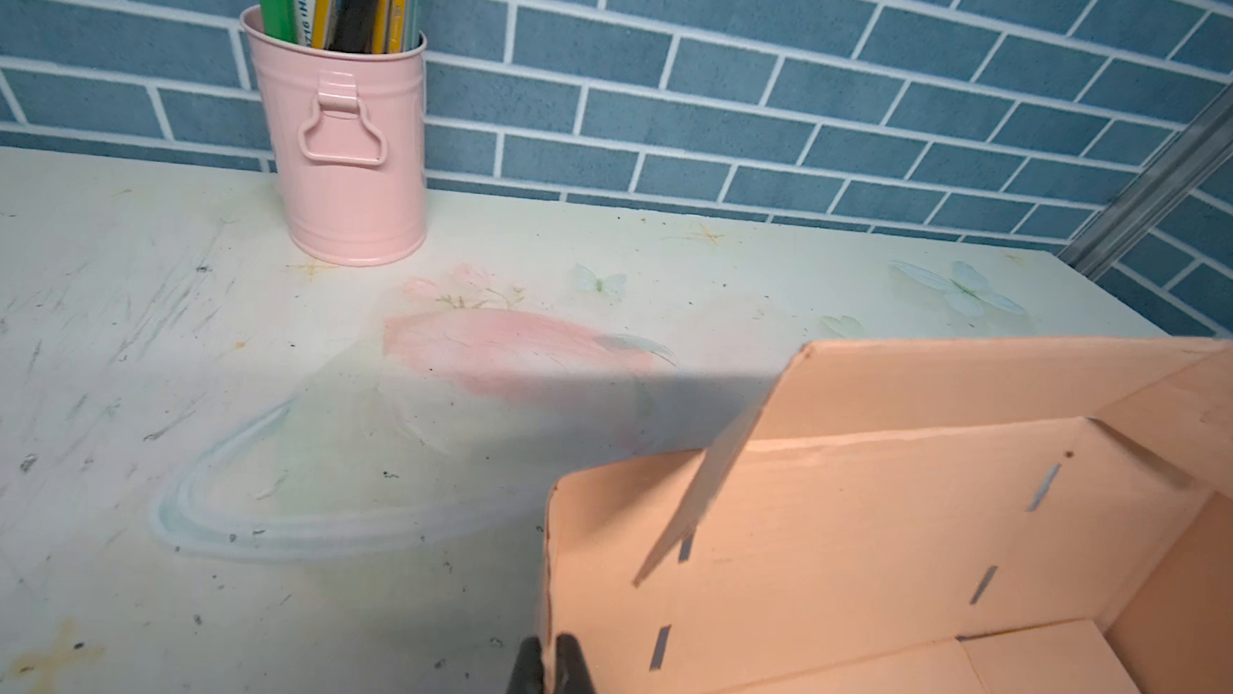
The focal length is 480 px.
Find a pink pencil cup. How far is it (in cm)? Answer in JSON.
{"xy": [340, 101], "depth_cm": 25.4}
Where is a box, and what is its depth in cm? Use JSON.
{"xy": [934, 573], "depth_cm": 18.4}
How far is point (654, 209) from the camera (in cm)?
47.3
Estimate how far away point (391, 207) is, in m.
0.31
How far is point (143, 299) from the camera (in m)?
0.27
